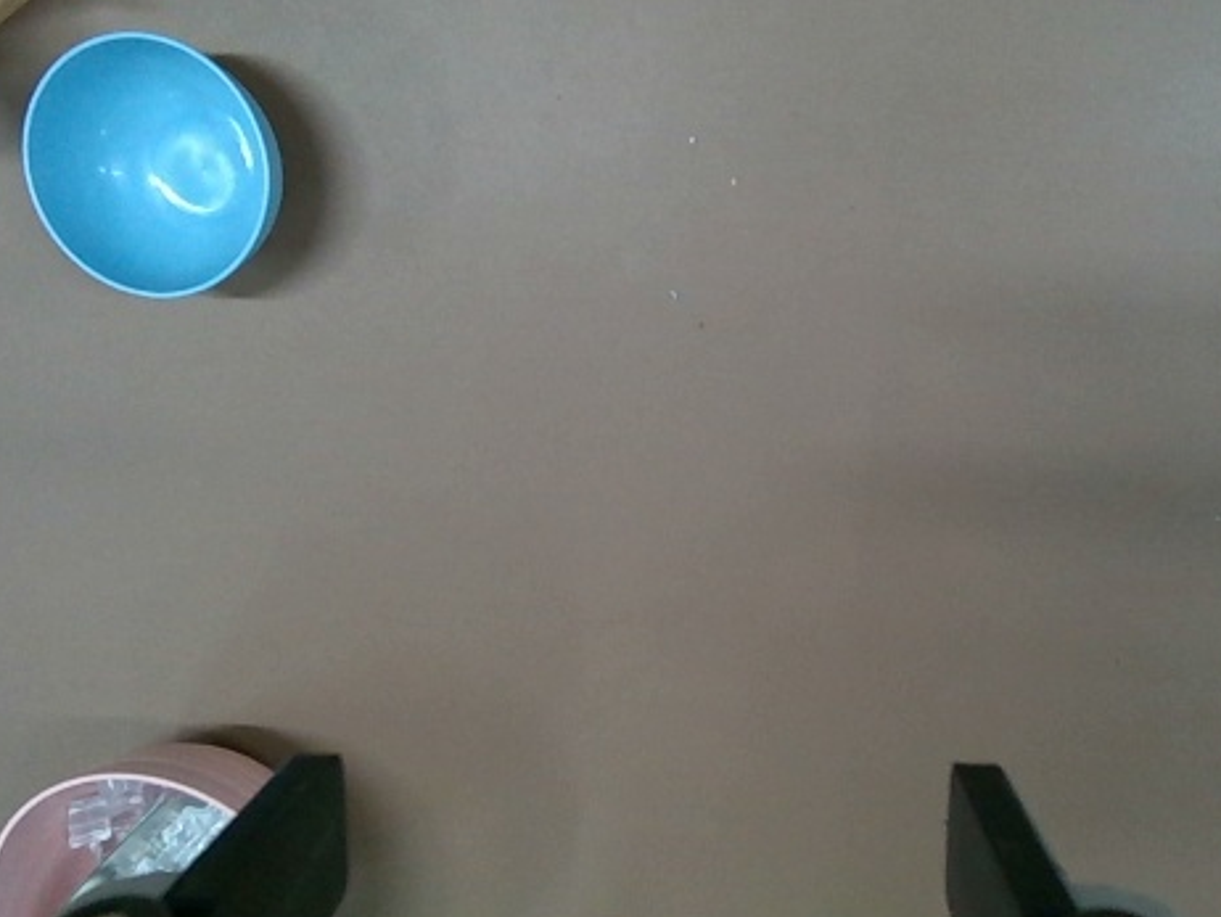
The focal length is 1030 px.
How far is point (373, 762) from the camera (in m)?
0.663
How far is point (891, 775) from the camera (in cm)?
64.3
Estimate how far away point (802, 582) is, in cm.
61.8
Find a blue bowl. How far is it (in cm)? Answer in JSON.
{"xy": [151, 151], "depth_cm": 56.4}
